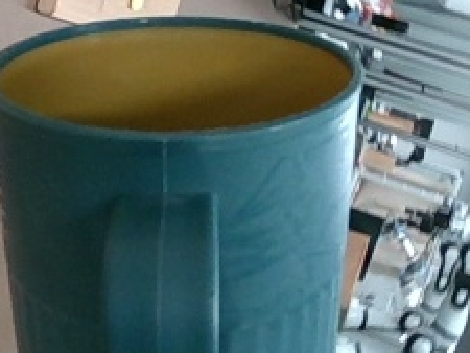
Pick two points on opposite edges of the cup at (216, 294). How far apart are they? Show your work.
True span ≈ 6.8 cm
Endpoints: (16, 321), (339, 279)
Span in pixels = sqrt((339 - 16)^2 + (321 - 279)^2) = 326 px
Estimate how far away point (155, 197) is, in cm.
14.1
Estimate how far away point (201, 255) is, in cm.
13.0
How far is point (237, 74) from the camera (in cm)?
21.2
